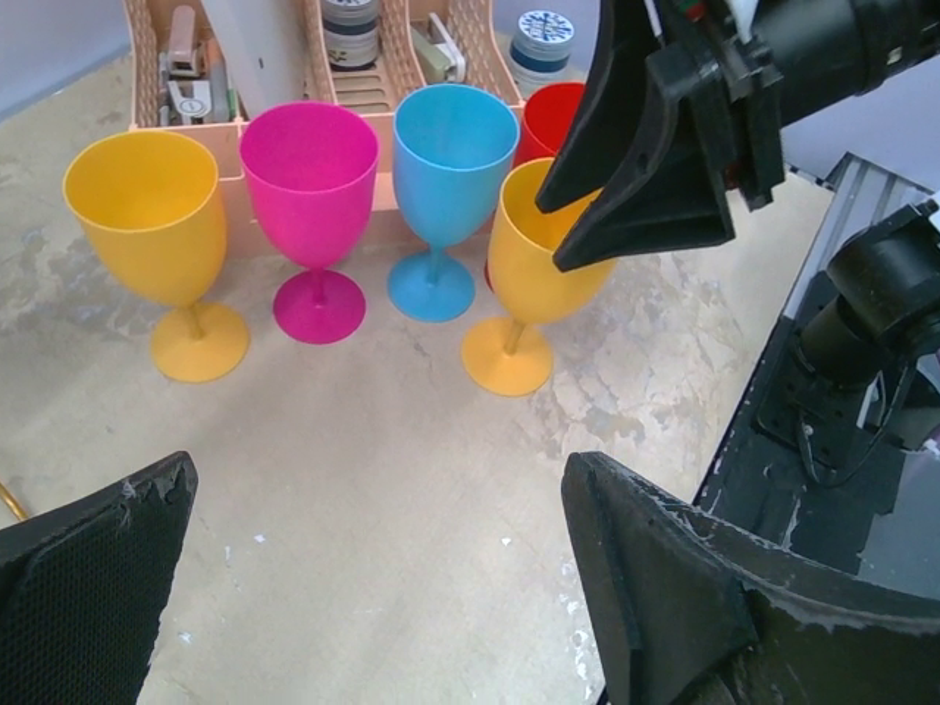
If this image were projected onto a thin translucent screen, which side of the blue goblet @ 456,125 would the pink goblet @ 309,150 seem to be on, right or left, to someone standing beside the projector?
left
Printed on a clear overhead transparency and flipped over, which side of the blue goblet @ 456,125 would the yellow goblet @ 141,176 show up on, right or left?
right
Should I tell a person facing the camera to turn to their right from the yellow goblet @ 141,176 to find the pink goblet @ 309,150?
no
